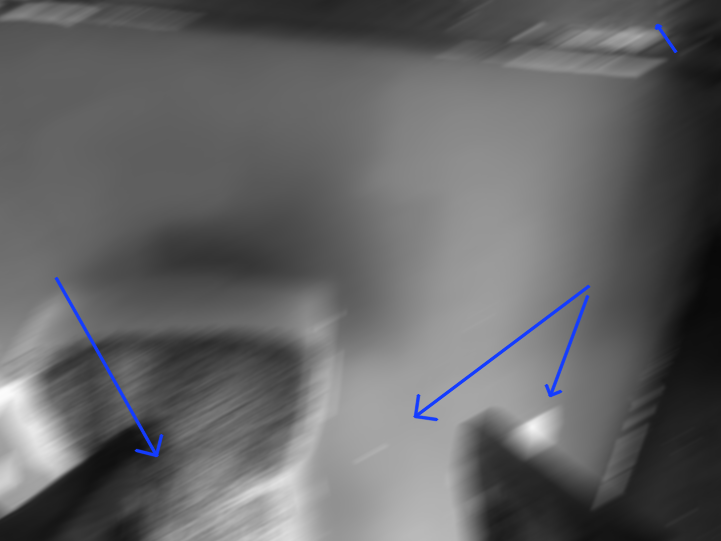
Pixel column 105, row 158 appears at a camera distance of 0.089 metres.
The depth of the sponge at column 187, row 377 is 0.083 metres.
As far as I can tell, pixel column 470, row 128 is 0.095 metres from the camera.
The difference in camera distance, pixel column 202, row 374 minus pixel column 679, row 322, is -0.028 metres.
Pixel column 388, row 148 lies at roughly 0.094 metres from the camera.
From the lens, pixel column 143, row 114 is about 0.087 metres away.
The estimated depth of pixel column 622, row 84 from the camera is 0.095 metres.
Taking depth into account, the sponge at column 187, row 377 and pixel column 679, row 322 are 0.104 metres apart.
